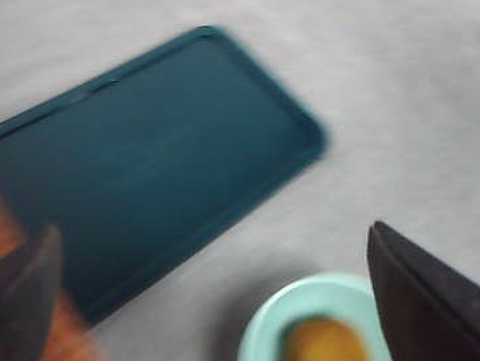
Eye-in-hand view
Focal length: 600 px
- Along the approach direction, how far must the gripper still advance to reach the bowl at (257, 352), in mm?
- About 199 mm.
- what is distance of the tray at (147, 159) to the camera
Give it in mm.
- I'd say 460 mm.
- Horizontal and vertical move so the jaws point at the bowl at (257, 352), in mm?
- 25 mm to the right and 216 mm down should do it.
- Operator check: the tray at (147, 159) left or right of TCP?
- Looks like left.
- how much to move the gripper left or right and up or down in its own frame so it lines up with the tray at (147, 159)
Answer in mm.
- To center the tray at (147, 159) on the tool axis, the gripper moves 54 mm to the left and 134 mm down.
